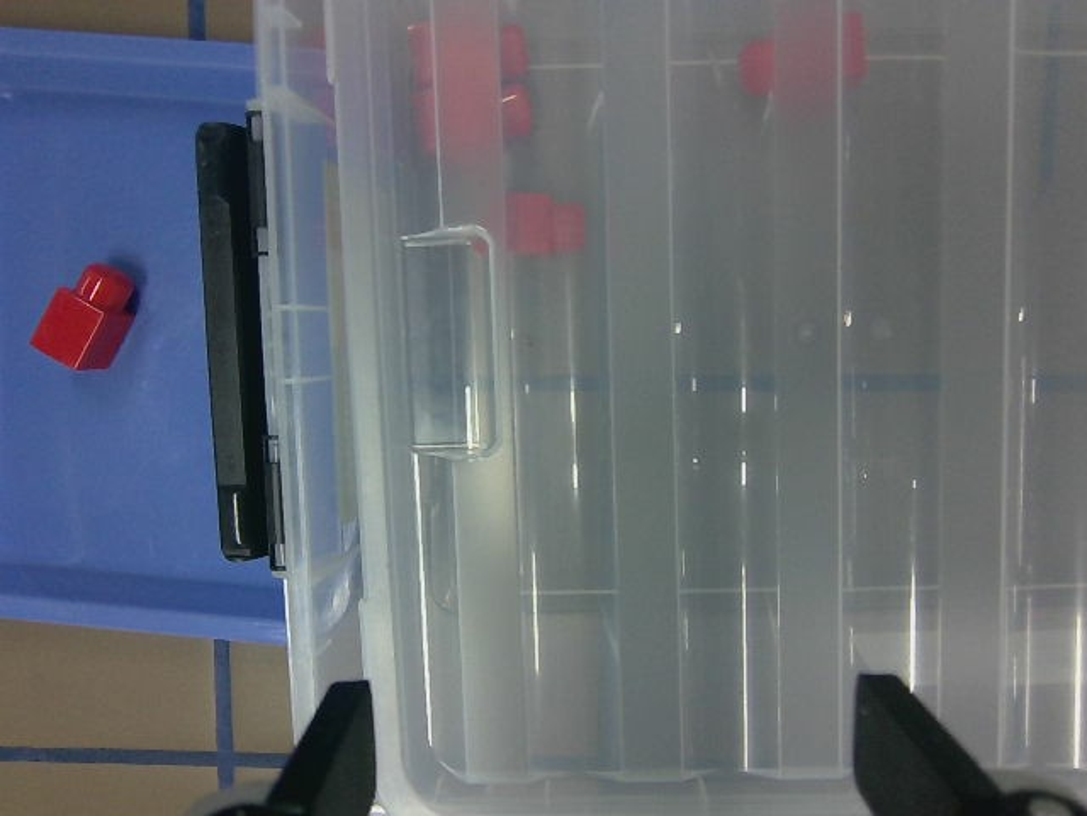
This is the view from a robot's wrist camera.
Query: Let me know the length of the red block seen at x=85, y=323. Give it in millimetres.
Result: 59
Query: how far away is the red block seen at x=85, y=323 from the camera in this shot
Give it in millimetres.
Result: 430
